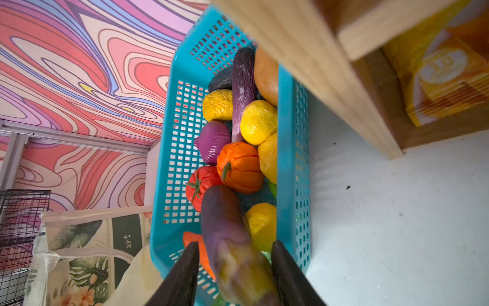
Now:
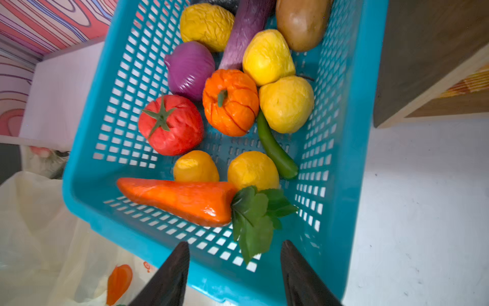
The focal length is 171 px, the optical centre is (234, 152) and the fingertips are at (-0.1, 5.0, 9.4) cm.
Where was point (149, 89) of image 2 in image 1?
[191, 164]
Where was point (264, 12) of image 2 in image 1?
[251, 88]
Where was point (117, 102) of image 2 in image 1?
[172, 176]
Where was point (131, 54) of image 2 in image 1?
[175, 141]
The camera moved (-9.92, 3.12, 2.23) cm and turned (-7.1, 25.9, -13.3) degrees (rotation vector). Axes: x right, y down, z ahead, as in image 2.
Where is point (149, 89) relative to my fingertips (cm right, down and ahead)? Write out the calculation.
Match in image 1: (191, 164)
Lens distortion: small
With the camera's turn undone = (191, 164) rotated by (7.1, -25.9, 13.3) degrees = (91, 119)
Disparity in x = 91 - 149 = -58 px
Pixels from centre = 91 - 234 = -143 px
Depth = (focal length · move right - pixels from centre · move ahead) / disparity = (171 · (-9.92) - (-143) · 2.23) / (-58) = (-1696.32 - (-318.89)) / (-58) = -1377.43 / (-58) = 23.7 cm
Right of the camera ≈ -11.8 cm
Down from the camera ≈ -8.2 cm
Offset = (right, down, depth) - fingertips = (-11.8, -8.2, 23.7) - (-0.1, 5.0, 9.4) = (-11.7, -13.2, 14.3) cm
Between the fingers? no
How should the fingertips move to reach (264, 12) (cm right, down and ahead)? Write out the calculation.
Match in image 1: (251, 88)
Lens distortion: small
With the camera's turn undone = (251, 88) rotated by (7.1, -25.9, 13.3) degrees = (189, 56)
Disparity in x = 189 - 264 = -75 px
Pixels from centre = 189 - 234 = -45 px
Depth = (focal length · move right - pixels from centre · move ahead) / disparity = (171 · (-9.92) - (-45) · 2.23) / (-75) = (-1696.32 - (-100.35)) / (-75) = -1595.97 / (-75) = 21.3 cm
Right of the camera ≈ 3.8 cm
Down from the camera ≈ -16.3 cm
Offset = (right, down, depth) - fingertips = (3.8, -16.3, 21.3) - (-0.1, 5.0, 9.4) = (3.9, -21.3, 11.9) cm
Between the fingers? no
